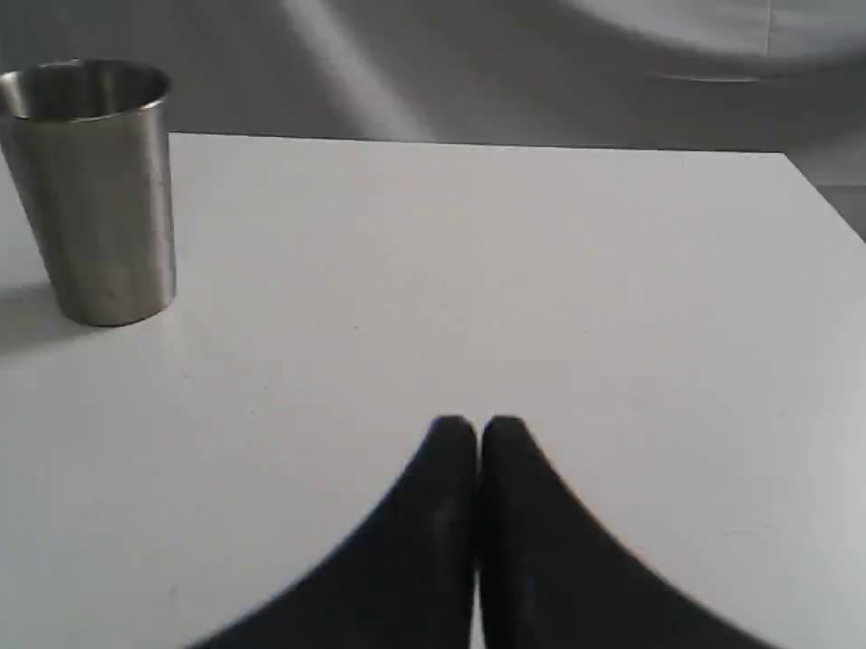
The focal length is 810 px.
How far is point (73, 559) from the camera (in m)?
0.307
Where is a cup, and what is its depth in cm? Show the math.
Location: (92, 188)
Endpoints: (71, 60), (79, 323)
Span in pixels = √((79 − 71)² + (323 − 60)²) = 263 px
Physical span ≈ 13.9 cm
Depth = focal length × physical span ÷ span in pixels = 810 × 13.9 ÷ 263 = 42.8 cm
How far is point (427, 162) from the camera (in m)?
0.667
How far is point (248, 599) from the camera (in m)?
0.301
